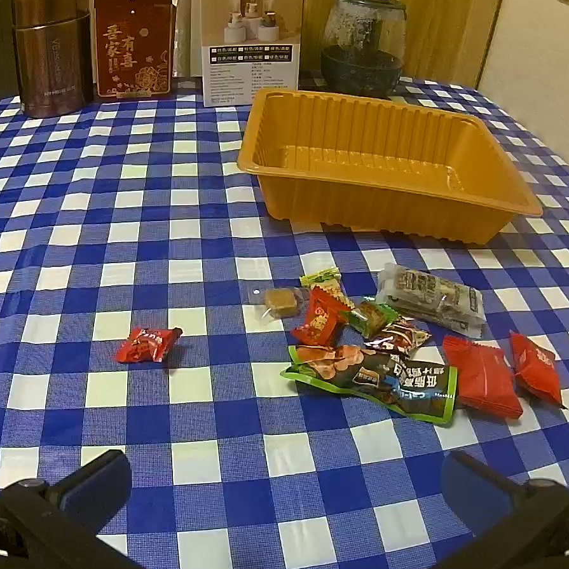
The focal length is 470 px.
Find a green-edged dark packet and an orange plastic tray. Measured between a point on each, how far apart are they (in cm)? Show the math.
Green-edged dark packet: pixel (414, 388), depth: about 29.0 cm
Orange plastic tray: pixel (332, 159), depth: about 51.4 cm
Offset across the image: about 23.9 cm
Depth offset = 51.4 - 29.0 = 22.4 cm
Total distance = sqrt(offset across the image^2 + depth offset^2) = sqrt(23.9^2 + 22.4^2) = 32.8 cm
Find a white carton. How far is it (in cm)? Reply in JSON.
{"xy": [252, 13], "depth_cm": 50.0}
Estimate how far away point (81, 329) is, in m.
0.320
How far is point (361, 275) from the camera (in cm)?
38.3
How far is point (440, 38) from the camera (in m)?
0.692
